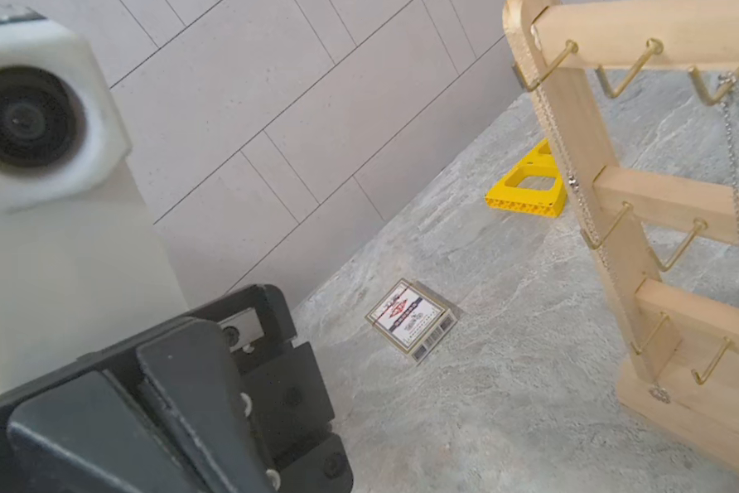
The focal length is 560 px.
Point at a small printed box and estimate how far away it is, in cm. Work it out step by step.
Location: (415, 317)
Edges: (391, 341), (434, 294)
Span in the image = √((434 - 391)² + (341 - 294)²) = 64 px
True span ≈ 6.2 cm
Depth = focal length × true span / span in the image = 560 × 6.2 / 64 = 54.2 cm
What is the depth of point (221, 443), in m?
0.108
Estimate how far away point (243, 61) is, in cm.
67.5
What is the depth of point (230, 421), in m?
0.113
